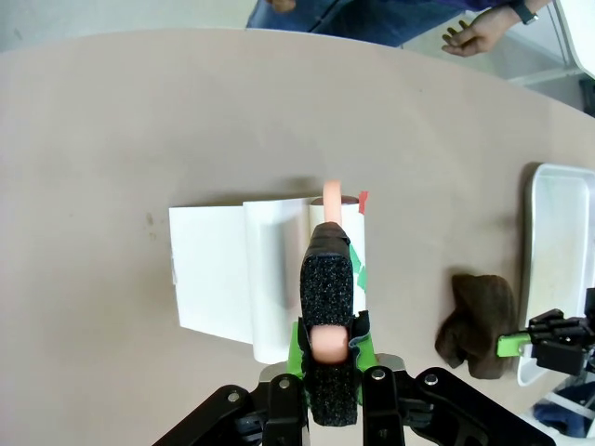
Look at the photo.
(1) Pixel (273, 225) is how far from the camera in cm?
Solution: Approximately 20.3 cm.
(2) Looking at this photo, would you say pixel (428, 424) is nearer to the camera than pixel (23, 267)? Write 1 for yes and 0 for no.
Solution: 1
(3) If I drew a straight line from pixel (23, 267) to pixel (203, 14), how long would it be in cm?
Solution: About 108.7 cm apart.
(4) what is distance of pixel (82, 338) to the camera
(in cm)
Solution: 24.6 cm.
